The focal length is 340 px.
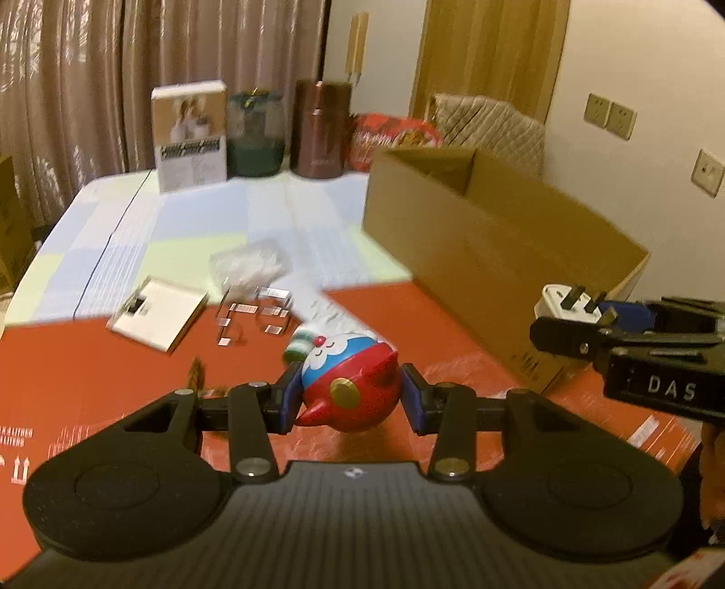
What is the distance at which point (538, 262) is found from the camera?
0.833ft

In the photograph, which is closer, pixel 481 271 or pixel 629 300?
pixel 481 271

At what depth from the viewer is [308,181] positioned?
2.042ft

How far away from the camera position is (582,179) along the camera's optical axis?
0.798m

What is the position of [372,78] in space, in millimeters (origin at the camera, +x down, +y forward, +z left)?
(-628, 874, -57)

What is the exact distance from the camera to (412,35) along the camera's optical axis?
649 mm

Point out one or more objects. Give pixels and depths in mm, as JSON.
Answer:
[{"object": "Doraemon toy", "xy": [351, 385], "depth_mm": 124}]

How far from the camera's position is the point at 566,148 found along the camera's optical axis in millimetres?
827

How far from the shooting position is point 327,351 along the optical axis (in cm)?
13.7

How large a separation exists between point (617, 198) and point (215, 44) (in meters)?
1.548

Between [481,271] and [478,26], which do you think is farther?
[478,26]

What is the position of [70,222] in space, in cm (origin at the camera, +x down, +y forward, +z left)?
(-11.4, 43.0, 49.6)

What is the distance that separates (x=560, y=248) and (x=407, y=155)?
10.33 inches

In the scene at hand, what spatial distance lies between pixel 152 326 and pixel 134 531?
318 millimetres

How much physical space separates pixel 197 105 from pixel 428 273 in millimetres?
464

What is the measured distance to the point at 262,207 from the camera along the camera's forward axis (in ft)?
1.720

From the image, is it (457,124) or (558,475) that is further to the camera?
(457,124)

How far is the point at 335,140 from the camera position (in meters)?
0.602
